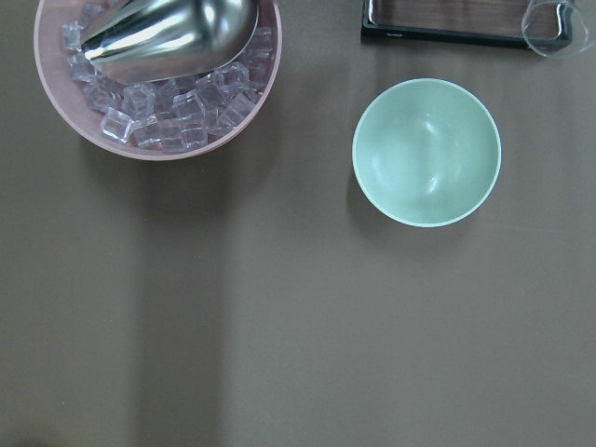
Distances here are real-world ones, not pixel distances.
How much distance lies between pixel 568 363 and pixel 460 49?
1.134 feet

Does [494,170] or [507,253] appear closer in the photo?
[494,170]

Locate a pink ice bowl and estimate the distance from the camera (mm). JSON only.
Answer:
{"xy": [65, 112], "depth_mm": 348}

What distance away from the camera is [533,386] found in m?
0.44

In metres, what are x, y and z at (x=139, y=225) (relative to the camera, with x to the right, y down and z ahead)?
(-0.163, 0.004, 0.438)

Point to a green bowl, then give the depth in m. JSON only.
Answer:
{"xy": [426, 153], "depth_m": 0.439}

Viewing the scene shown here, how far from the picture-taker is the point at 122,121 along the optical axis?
38.2cm

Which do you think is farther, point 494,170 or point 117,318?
point 117,318

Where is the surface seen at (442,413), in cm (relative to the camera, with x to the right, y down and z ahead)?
(14.7, 19.6, 44.1)

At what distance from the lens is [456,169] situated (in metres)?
0.43

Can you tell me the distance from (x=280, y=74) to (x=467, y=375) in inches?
14.37

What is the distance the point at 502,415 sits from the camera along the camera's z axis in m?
0.44

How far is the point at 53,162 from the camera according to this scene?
438 mm

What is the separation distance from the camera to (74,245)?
436mm

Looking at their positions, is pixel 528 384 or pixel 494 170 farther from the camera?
pixel 528 384

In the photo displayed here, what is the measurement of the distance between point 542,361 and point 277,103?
38.2cm

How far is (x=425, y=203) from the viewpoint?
0.43 m

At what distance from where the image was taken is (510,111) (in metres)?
0.45

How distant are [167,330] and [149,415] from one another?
0.09 meters
